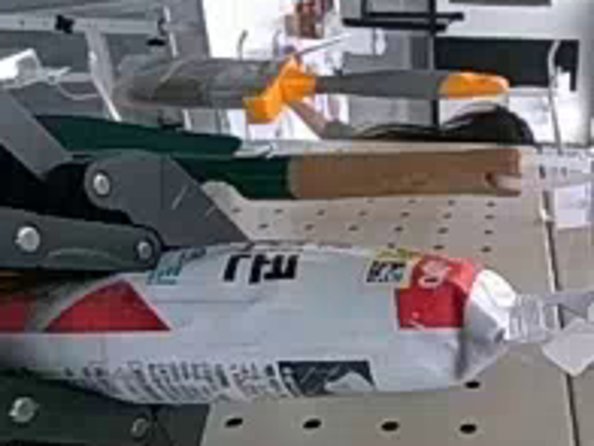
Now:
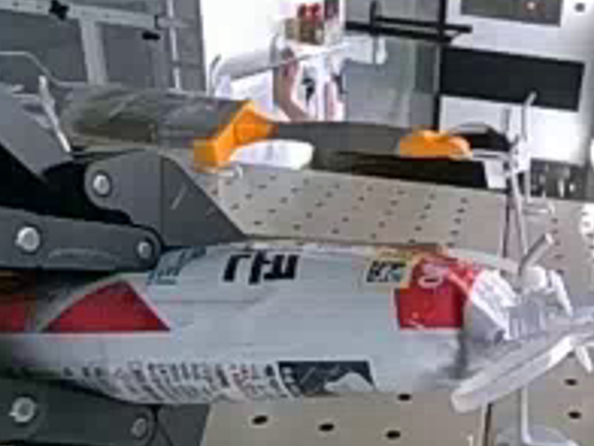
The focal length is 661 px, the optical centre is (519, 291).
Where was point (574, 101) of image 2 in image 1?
[571, 80]
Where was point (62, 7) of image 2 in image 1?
[67, 22]
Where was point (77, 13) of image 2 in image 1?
[82, 26]
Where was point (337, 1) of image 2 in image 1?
out of view
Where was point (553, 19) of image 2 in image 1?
out of view
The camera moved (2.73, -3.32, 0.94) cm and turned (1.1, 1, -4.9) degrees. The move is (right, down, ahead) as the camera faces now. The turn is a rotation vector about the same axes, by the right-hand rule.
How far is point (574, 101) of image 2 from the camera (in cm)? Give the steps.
Match in image 1: (571, 80)
Lens distortion: small
With the camera's turn undone = (571, 80) rotated by (-1.1, -1, 4.9) degrees = (576, 99)
Disparity in x = 576 − 574 = 2 px, too small to triangulate
Depth ≈ 597.1 cm
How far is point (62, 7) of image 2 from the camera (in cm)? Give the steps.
Match in image 1: (67, 22)
Lens distortion: too large to triangulate
Depth ≈ 146.6 cm
